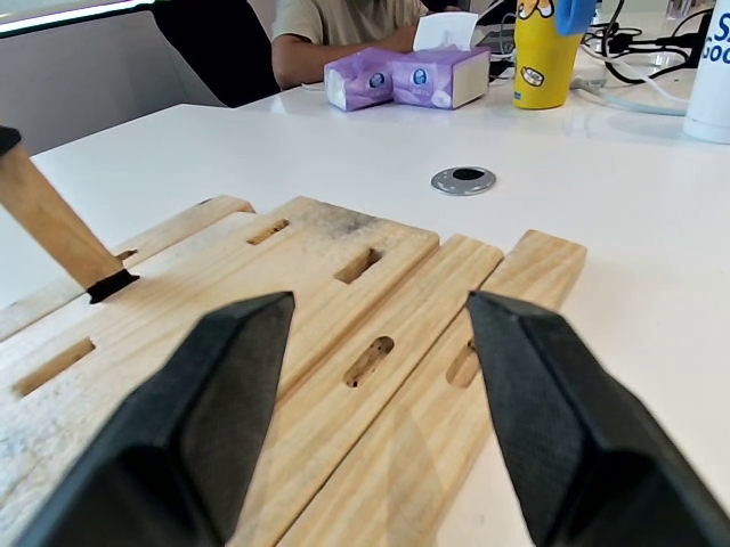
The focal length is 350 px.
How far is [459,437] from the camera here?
4.87 inches

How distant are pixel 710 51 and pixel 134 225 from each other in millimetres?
549

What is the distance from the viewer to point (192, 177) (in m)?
0.42

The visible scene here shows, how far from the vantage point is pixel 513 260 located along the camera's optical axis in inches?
7.46

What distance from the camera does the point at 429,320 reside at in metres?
0.16

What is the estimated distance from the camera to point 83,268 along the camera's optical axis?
200mm

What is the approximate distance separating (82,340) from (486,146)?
15.29 inches

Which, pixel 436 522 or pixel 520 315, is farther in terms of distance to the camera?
pixel 436 522

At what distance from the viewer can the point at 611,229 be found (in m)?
0.23

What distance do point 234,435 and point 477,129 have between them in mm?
454

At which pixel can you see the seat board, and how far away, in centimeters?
(195,301), 19.5 centimeters

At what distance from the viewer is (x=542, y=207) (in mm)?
267

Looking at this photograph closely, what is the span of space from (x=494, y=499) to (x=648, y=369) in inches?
3.64

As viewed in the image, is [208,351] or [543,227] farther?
[543,227]

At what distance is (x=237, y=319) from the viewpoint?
2.93 inches

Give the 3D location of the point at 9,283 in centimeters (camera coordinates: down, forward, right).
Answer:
(-0.6, 28.2, -29.7)

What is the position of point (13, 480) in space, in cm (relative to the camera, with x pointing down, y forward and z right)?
(7.1, 12.6, -13.3)

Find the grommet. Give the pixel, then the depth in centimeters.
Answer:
(463, 180), 31.5 centimeters

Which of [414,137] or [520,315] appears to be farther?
[414,137]
